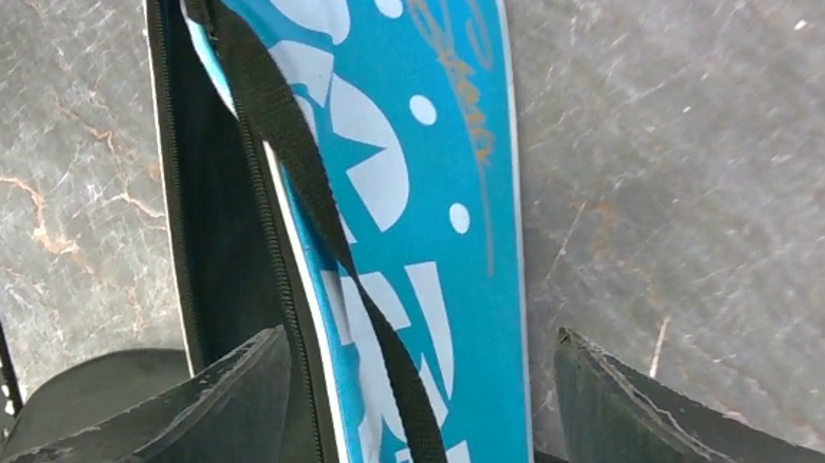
Relative to the gripper, the blue cover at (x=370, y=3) is on the left.
Measured at the fingertips, my distance to the black strap at (x=268, y=111) is 133 mm.
Moving straight along its axis, the tool tip reaches the level of the blue cover after 228 mm.
